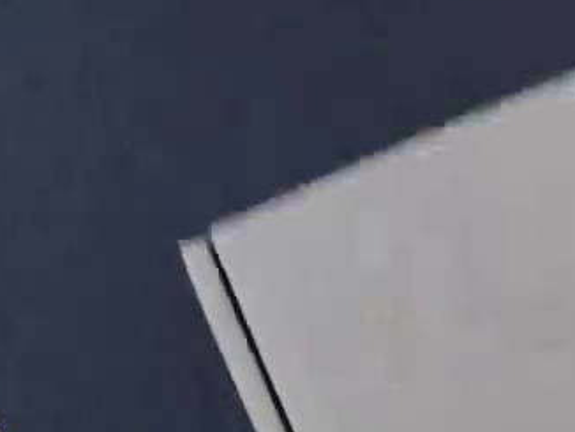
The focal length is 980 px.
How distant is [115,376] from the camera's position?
0.984ft

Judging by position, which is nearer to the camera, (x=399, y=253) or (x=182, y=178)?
(x=399, y=253)

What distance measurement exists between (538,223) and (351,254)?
1.68 inches

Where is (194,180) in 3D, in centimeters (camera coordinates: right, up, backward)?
(-3.0, 1.2, -31.8)

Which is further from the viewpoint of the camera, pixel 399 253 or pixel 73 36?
pixel 73 36

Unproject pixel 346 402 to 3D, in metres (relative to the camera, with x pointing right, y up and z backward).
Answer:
(0.012, -0.039, -0.202)

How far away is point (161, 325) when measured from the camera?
0.30 meters

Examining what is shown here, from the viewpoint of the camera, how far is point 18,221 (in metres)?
0.32

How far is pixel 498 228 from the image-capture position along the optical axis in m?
0.21

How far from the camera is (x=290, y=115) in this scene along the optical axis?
0.32m

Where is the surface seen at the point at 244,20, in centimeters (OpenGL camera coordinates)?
(-1.6, 6.9, -33.5)

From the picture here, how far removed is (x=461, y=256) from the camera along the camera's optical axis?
0.695 ft

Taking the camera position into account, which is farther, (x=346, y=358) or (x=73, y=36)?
(x=73, y=36)

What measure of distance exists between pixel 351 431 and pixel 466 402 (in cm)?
2.5

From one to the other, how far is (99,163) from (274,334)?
13.5 cm

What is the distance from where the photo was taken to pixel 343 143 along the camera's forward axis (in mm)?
320

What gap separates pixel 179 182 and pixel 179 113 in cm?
2.5

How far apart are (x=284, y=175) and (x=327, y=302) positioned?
4.42 inches

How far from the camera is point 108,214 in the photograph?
1.037ft

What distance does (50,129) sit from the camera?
0.33 metres

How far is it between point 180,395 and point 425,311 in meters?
0.12
